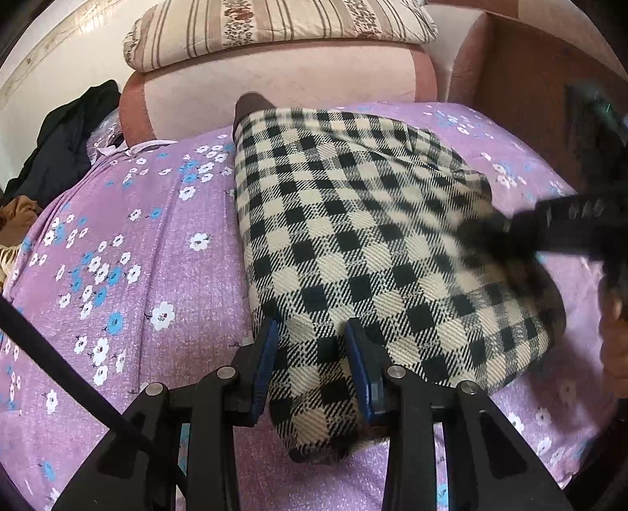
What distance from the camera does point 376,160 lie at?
184mm

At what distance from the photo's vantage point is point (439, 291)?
0.12 metres

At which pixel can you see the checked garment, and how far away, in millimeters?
(365, 251), 136 millimeters

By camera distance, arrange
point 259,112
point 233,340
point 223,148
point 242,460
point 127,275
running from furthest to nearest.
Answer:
1. point 223,148
2. point 259,112
3. point 127,275
4. point 233,340
5. point 242,460

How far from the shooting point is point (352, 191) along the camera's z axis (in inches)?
6.56

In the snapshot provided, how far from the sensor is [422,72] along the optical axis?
46.7 cm

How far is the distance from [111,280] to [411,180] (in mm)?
298

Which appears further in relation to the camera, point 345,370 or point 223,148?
point 223,148

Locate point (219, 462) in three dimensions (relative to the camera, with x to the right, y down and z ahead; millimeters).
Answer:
(-22, 47, 38)

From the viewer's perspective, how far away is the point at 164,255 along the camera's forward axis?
0.686ft

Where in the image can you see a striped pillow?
(282, 28)

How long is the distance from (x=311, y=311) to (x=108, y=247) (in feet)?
0.89

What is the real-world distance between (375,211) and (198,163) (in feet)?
0.96

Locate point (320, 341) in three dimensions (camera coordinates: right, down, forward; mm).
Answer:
(3, 41, 111)

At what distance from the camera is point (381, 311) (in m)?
0.12

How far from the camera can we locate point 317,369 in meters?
0.11

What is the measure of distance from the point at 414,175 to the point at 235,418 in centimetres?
18.9

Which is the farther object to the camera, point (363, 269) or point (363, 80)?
point (363, 80)

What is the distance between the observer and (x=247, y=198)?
0.18 metres
